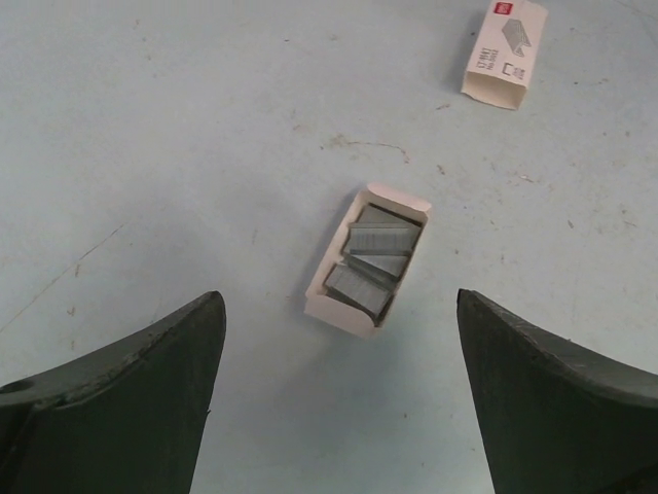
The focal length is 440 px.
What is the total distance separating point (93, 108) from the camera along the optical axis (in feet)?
0.803

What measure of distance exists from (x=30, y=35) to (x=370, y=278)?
0.849 ft

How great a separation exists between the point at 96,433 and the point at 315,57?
0.220 m

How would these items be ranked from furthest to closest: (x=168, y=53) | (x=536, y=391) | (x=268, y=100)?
(x=168, y=53), (x=268, y=100), (x=536, y=391)

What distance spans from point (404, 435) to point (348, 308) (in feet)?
0.173

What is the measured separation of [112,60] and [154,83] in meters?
0.035

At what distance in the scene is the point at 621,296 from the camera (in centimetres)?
17.8

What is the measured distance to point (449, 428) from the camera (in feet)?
0.543

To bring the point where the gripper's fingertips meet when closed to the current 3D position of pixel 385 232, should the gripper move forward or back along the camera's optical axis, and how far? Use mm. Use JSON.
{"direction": "forward", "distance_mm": 40}

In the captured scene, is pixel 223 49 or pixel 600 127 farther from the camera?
pixel 223 49

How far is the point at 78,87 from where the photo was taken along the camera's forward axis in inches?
9.91

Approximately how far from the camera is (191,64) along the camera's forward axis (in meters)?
0.250

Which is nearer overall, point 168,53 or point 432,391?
point 432,391

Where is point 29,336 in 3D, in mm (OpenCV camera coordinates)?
(-131, 39, 197)

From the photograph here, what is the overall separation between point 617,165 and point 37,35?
1.088 feet

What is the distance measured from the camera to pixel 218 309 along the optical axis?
0.141 metres

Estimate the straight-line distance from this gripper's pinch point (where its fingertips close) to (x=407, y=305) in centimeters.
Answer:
4.7

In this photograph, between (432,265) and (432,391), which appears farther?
(432,265)

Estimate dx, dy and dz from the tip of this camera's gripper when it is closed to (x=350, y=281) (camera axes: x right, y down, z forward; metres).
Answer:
(0.005, -0.004, 0.034)

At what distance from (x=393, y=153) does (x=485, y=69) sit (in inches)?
2.31

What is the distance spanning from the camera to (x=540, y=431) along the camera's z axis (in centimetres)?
8.5

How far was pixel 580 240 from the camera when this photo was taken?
0.189m

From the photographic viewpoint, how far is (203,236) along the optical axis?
20.8 centimetres

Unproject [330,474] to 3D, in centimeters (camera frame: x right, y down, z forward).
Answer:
(0.1, 8.5, 16.4)

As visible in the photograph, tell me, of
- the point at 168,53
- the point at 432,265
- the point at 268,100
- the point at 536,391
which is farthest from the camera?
the point at 168,53

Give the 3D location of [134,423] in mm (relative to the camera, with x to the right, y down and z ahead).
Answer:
(-37, 34, 86)

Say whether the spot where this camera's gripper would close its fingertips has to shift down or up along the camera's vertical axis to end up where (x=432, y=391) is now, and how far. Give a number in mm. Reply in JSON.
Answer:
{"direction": "down", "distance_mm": 38}
